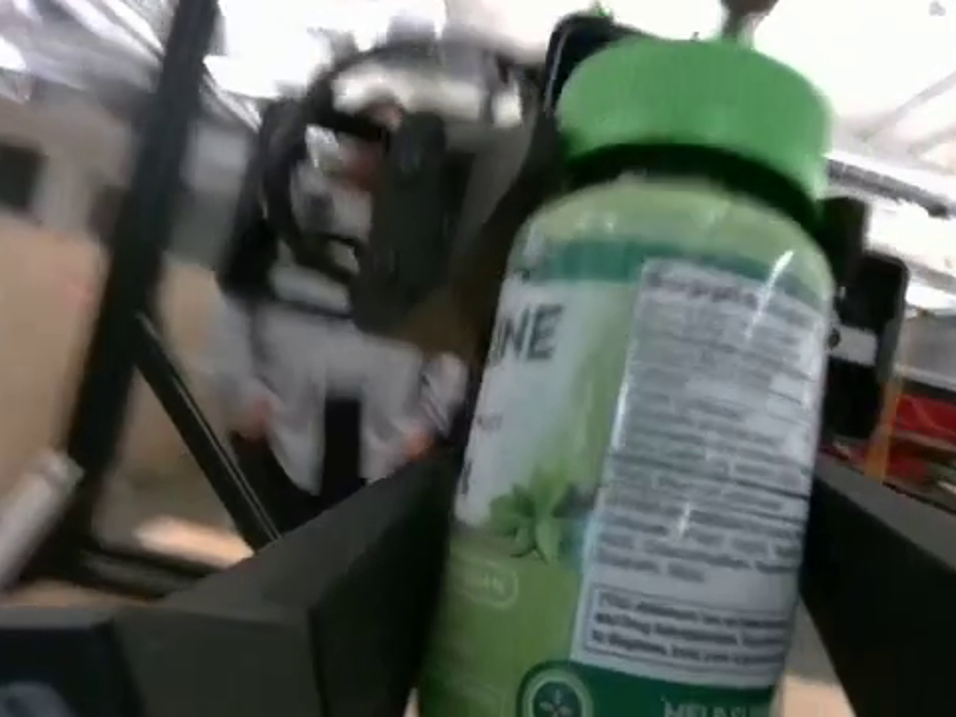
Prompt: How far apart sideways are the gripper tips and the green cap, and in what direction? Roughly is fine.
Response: 1 cm right.

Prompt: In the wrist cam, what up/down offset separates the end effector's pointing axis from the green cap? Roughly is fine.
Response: 6 cm up.

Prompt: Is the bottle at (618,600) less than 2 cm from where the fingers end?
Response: No.

